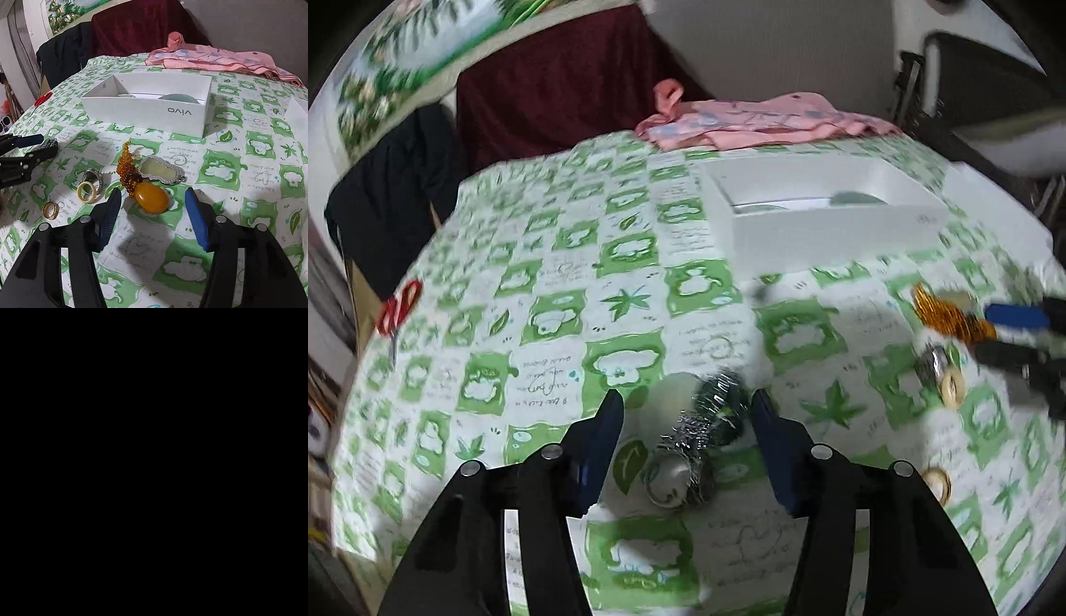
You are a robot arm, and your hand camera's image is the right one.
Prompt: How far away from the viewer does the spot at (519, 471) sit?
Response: Roughly 6.5 cm from the viewpoint.

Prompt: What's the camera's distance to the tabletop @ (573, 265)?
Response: That's 20.5 cm.

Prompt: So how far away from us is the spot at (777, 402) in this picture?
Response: The spot at (777, 402) sits about 12.3 cm away.

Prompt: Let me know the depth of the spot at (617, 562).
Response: Approximately 8.4 cm.

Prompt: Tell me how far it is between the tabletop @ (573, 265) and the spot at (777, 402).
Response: approx 16.9 cm

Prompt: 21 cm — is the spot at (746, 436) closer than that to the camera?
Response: Yes

